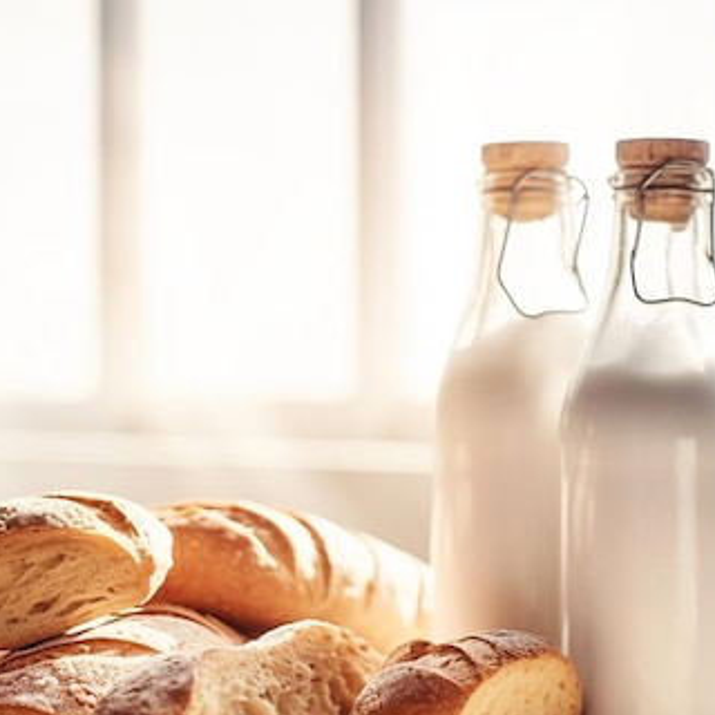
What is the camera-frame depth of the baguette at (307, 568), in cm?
116.7
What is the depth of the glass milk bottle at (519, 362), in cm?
108.2
